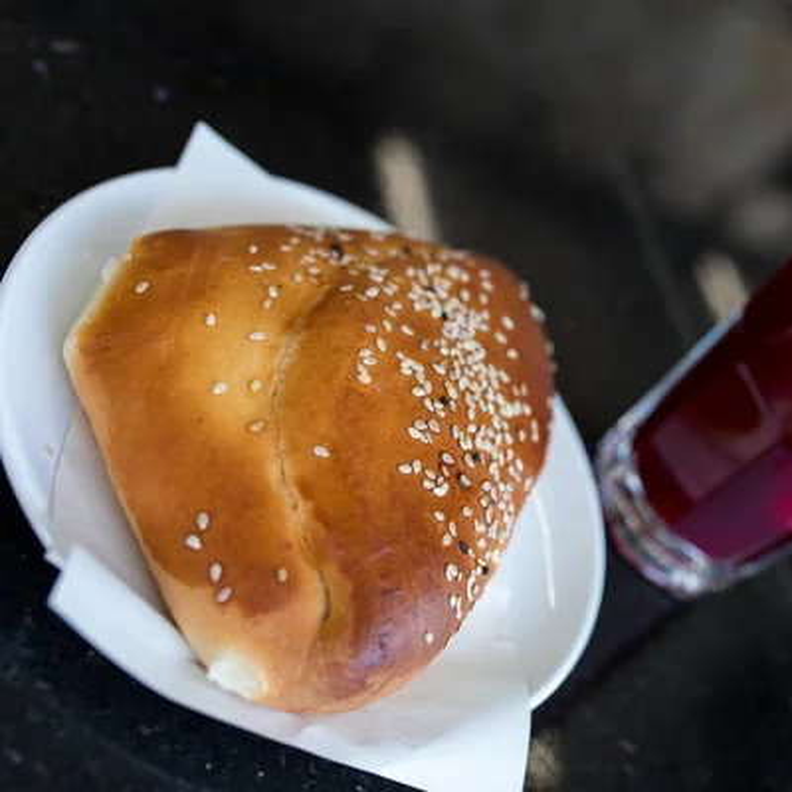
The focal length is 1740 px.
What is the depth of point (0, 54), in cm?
41.7
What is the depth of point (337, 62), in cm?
50.3
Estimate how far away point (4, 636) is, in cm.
35.2
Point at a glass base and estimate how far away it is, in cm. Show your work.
Position in the image: (650, 527)
Endpoints: (598, 444), (699, 594)
Size in pixels = √((699 − 598)² + (594 − 444)²) = 181 px
Physical size ≈ 4.9 cm
Depth = focal length × physical size / size in pixels = 1740 × 4.9 / 181 = 47.1 cm
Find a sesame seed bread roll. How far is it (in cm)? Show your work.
Position in the image: (315, 444)
Endpoints: (236, 230), (398, 686)
Size in pixels = √((398 − 236)² + (686 − 230)²) = 484 px
Physical size ≈ 10.0 cm
Depth = focal length × physical size / size in pixels = 1740 × 10.0 / 484 = 36.0 cm
